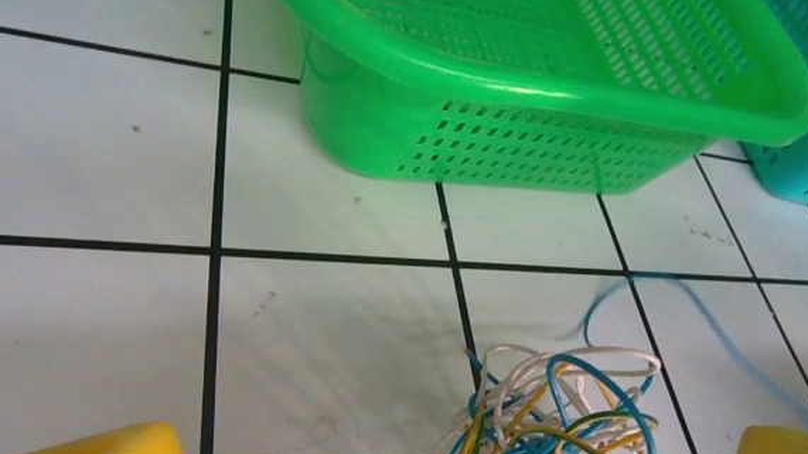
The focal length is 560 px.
> Work out how far the green basket located at (552,47) is from the camera's viewpoint.
37.5 centimetres
> Seen from my wrist camera, is the green basket located at (552,47) above or below my line, and how far?
up: 2.7 centimetres
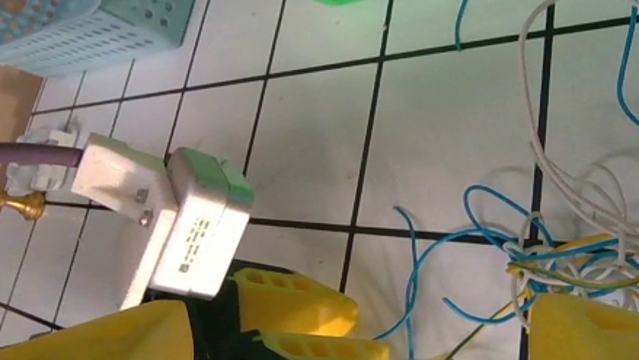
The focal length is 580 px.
> Work out how far the light blue basket located at (122,5) is from the camera's viewpoint.
44.5 centimetres
